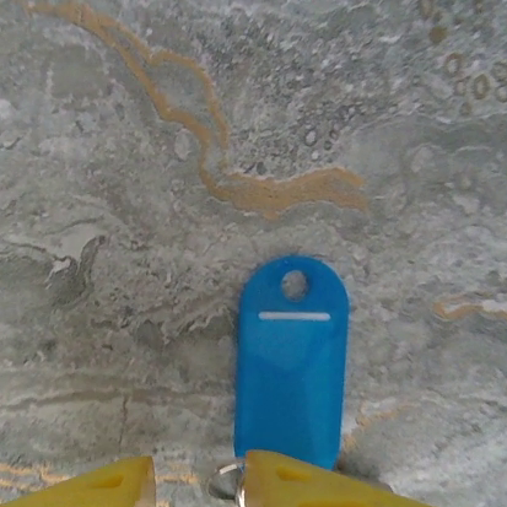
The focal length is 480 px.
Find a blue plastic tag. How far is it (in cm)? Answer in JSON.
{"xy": [290, 340], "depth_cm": 9.8}
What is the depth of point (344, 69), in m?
0.091
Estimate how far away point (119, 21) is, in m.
0.085
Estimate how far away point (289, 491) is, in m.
0.074
